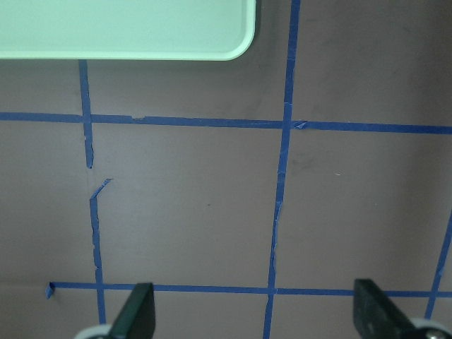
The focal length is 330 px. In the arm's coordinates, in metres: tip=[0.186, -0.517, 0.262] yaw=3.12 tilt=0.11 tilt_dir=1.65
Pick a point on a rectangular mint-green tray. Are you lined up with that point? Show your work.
Rectangular mint-green tray: at (160, 30)
Going straight down, the gripper lands at: (236, 172)
Offset right in the picture ≈ -0.083 m
Offset up in the picture ≈ 0.167 m
Picture right, in the arm's axes = (cos(yaw), sin(yaw)) = (cos(3.12), sin(3.12)) = (-1.000, 0.022)
Picture up, in the arm's axes = (-sin(yaw), cos(yaw)) = (-0.022, -1.000)
Move = offset right × picture right + offset up × picture up = -0.083 × (-1.000, 0.022) + 0.167 × (-0.022, -1.000) = (0.079, -0.169) m
Target = tip + move = (0.186, -0.517) + (0.079, -0.169) = (0.265, -0.686) m
Length of the move = √(0.079² + (-0.169)²) = 0.187 m
Lined up (within 0.02 m)? 0.187 ≥ 0.02, so no
